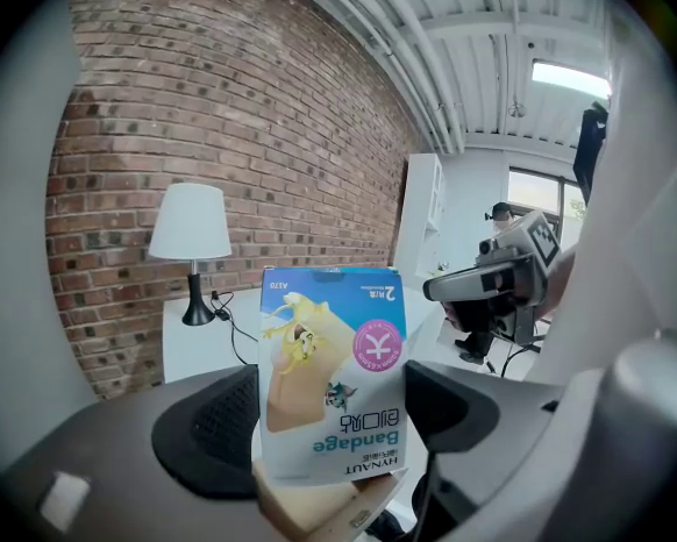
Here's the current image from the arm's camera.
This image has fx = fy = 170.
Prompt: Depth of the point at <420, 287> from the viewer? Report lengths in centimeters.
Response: approximately 156.2 cm

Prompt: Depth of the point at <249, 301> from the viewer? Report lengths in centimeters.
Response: approximately 60.6 cm

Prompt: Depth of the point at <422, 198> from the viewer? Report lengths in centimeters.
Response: approximately 149.2 cm

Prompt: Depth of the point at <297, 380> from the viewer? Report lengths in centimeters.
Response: approximately 8.0 cm

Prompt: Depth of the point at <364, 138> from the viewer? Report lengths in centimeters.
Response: approximately 106.8 cm

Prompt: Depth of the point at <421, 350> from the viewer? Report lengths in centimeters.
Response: approximately 155.6 cm

